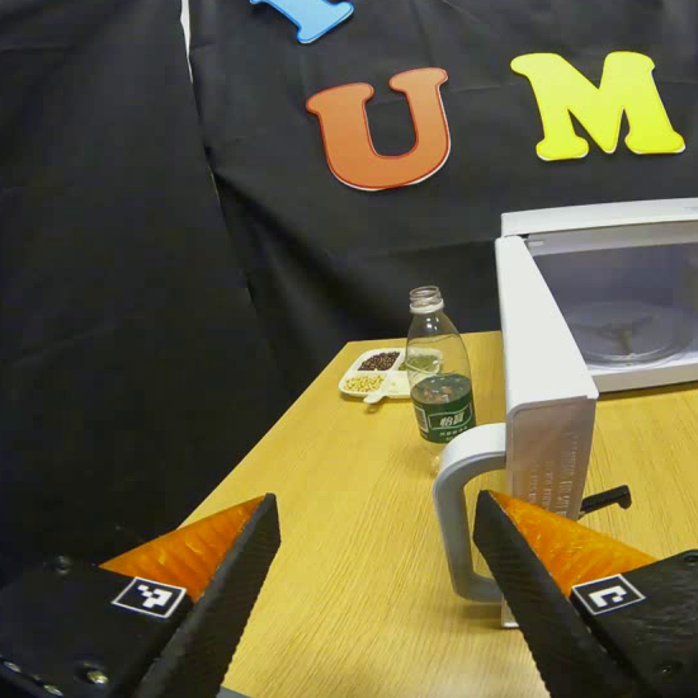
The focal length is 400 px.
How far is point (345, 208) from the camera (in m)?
0.781
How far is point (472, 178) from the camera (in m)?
0.727
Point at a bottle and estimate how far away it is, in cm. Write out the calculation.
Pixel: (435, 352)
Edges: (408, 380), (469, 368)
Size in the image = sqrt((469 - 408)^2 + (380 - 368)^2) = 62 px
True size: about 5.6 cm
Depth = focal length * true size / size in the image = 400 * 5.6 / 62 = 36.1 cm
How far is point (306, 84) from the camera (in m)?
0.708
